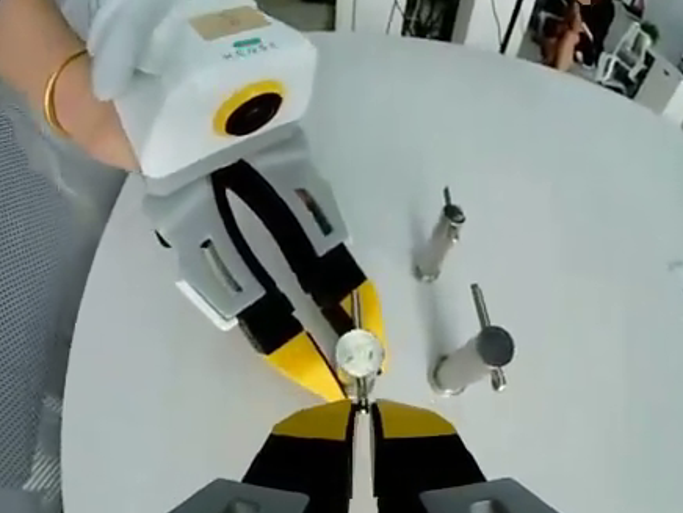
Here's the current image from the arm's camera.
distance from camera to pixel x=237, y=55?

0.078 m.

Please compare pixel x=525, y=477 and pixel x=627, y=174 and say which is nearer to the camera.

Pixel x=525, y=477.

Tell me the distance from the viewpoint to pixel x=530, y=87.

0.402 m.

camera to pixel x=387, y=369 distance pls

0.184 m.

